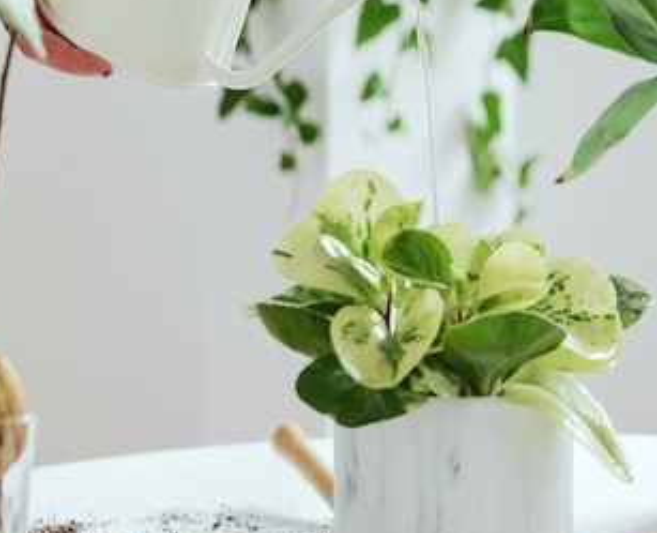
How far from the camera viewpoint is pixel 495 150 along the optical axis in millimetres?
2669

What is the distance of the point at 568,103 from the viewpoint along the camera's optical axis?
289 cm

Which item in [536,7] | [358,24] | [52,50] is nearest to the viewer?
[52,50]

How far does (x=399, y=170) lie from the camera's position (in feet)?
8.63

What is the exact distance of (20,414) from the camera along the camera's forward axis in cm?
75

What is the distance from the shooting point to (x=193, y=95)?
264 cm

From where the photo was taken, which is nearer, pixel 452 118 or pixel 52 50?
pixel 52 50

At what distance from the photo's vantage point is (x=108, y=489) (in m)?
1.43

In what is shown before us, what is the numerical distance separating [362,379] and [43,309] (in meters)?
1.85

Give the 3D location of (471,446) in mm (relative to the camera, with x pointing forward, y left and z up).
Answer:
(920, -72, -90)

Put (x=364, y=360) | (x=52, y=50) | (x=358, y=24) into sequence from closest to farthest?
(x=364, y=360), (x=52, y=50), (x=358, y=24)

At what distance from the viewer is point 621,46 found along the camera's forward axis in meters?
1.36

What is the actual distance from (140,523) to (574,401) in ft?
1.57

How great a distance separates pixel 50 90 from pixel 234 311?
1.36 ft

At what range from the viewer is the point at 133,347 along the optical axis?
2726 millimetres

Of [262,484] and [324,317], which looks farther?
[262,484]

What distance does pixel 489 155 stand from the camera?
2.66m

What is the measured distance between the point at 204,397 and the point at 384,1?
66 cm

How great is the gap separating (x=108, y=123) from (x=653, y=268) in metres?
0.92

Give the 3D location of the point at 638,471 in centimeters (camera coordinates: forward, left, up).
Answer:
(148, -25, -17)

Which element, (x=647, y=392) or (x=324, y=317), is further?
(x=647, y=392)

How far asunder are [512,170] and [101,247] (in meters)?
0.63

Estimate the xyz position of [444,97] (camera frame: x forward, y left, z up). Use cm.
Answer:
(262, -17, 24)
